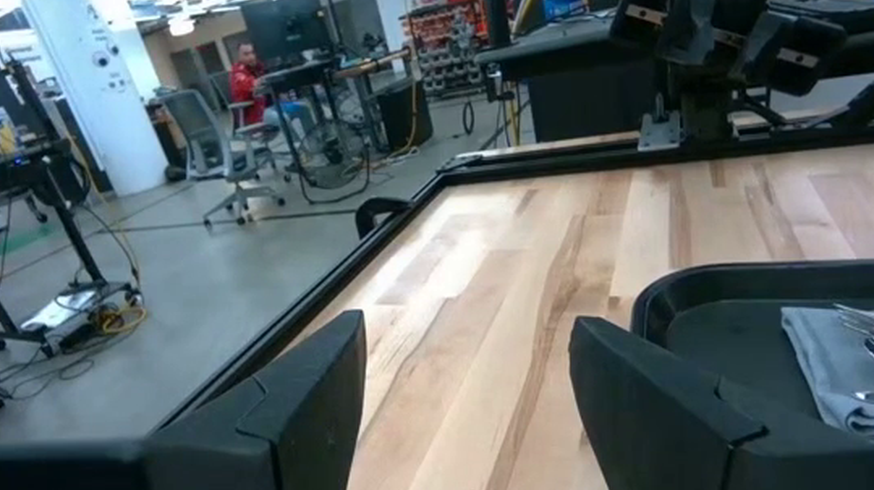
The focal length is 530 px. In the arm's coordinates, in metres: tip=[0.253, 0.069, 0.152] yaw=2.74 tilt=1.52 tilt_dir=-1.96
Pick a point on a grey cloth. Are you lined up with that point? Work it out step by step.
Grey cloth: pixel (842, 369)
Going straight down, the gripper lands: below the picture
Offset right in the picture ≈ 0.190 m
Offset up in the picture ≈ 0.149 m
Picture right, in the arm's axes = (cos(yaw), sin(yaw)) = (cos(2.74), sin(2.74)) = (-0.920, 0.391)
Picture up, in the arm's axes = (-sin(yaw), cos(yaw)) = (-0.391, -0.920)
Move = offset right × picture right + offset up × picture up = 0.190 × (-0.920, 0.391) + 0.149 × (-0.391, -0.920) = (-0.233, -0.063) m
Goal = tip + move = (0.253, 0.069) + (-0.233, -0.063) = (0.020, 0.006) m
Distance to move = √((-0.233)² + (-0.063)²) = 0.241 m
Lined up (within 0.02 m)? 0.241 ≥ 0.02, so no
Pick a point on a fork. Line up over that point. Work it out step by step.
Fork: pixel (863, 321)
Going straight down, the gripper lands: below the picture
Offset right in the picture ≈ 0.224 m
Offset up in the picture ≈ 0.181 m
Picture right, in the arm's axes = (cos(yaw), sin(yaw)) = (cos(2.74), sin(2.74)) = (-0.920, 0.391)
Picture up, in the arm's axes = (-sin(yaw), cos(yaw)) = (-0.391, -0.920)
Move = offset right × picture right + offset up × picture up = 0.224 × (-0.920, 0.391) + 0.181 × (-0.391, -0.920) = (-0.277, -0.079) m
Goal = tip + move = (0.253, 0.069) + (-0.277, -0.079) = (-0.024, -0.010) m
Distance to move = √((-0.277)² + (-0.079)²) = 0.288 m
Already lined up (within 0.02 m)? 0.288 ≥ 0.02, so no
